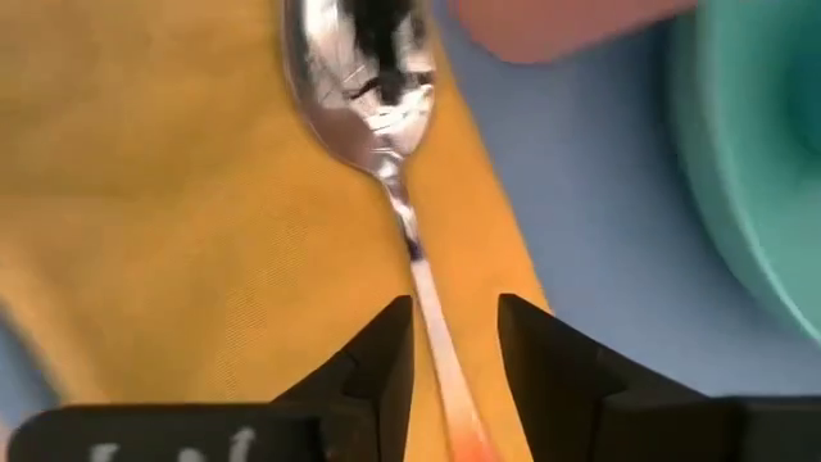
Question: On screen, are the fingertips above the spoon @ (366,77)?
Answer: No.

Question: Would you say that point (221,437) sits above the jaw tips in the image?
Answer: No.

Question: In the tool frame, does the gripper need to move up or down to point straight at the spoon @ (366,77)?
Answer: Up.

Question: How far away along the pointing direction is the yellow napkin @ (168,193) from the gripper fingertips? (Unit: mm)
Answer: Around 10 mm.

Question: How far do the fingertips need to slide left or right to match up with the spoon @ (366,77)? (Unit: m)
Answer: Left by 0.024 m.

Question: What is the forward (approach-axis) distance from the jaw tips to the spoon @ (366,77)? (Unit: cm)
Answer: Around 3.0 cm.

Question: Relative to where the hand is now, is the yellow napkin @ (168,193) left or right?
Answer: Left.

